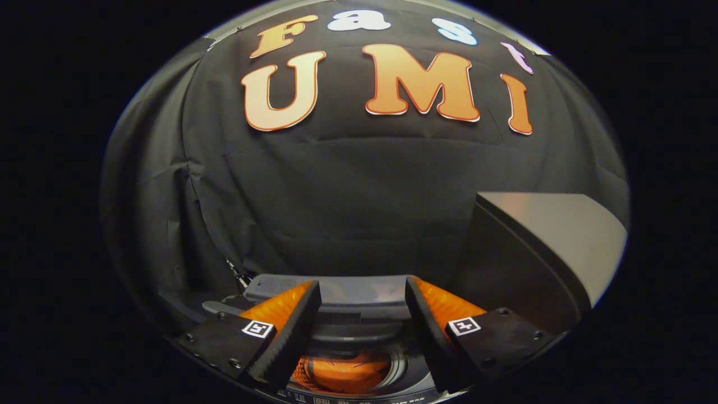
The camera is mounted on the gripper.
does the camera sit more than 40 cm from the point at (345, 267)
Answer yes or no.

Yes

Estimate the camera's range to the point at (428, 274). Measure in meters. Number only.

0.758

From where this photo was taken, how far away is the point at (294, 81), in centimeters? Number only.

41.2

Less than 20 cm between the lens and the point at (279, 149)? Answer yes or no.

No

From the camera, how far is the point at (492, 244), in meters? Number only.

0.198

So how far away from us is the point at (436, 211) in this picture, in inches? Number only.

24.1

